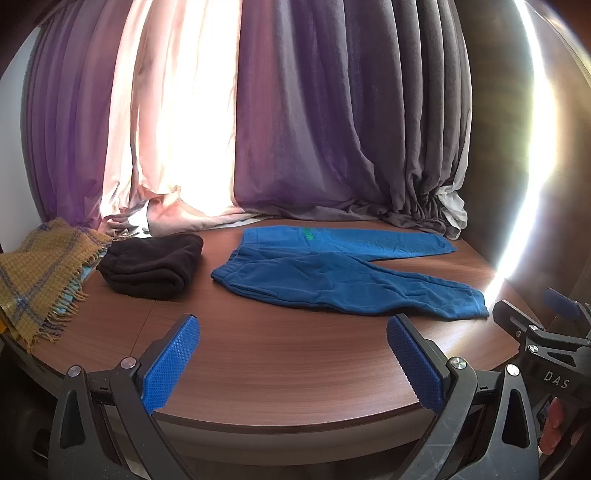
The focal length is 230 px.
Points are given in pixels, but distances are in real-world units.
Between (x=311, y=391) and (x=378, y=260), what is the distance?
14.89 inches

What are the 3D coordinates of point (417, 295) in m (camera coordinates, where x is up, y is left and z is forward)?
(-0.098, -0.265, 0.423)

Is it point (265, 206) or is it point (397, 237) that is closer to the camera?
point (397, 237)

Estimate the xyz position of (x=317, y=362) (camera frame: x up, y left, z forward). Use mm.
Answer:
(-168, -37, 305)

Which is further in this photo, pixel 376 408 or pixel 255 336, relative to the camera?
pixel 255 336

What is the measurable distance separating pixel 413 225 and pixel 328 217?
30.5 centimetres

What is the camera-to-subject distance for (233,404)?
0.788 ft

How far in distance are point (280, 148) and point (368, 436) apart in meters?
0.658

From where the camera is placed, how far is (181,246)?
47.8 centimetres

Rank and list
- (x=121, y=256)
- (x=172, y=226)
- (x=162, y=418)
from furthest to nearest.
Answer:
1. (x=172, y=226)
2. (x=121, y=256)
3. (x=162, y=418)

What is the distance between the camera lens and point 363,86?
0.521 metres

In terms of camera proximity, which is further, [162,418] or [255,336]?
[255,336]

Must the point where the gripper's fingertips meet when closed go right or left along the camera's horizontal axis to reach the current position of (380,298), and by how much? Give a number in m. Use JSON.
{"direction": "right", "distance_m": 0.170}

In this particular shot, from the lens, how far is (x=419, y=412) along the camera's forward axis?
22.4cm

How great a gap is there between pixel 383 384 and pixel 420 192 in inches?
24.05

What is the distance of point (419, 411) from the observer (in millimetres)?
224

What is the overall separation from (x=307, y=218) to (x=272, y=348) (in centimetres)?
48.6

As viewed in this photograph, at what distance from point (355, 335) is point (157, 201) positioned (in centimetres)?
71.2

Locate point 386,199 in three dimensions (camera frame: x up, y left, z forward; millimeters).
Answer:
(169, -319, 710)

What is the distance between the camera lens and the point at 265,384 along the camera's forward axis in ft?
0.890

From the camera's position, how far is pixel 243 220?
2.329ft

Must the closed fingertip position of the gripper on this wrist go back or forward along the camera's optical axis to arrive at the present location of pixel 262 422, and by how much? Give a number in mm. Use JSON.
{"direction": "forward", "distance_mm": 91}

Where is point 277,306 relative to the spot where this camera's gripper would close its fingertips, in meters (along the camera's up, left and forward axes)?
(-0.070, 0.027, 0.273)

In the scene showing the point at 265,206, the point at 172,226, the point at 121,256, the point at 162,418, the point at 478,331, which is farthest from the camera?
the point at 265,206

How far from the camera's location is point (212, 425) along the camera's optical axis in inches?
8.41

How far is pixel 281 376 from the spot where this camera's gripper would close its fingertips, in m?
0.212

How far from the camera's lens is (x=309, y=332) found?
1.162ft
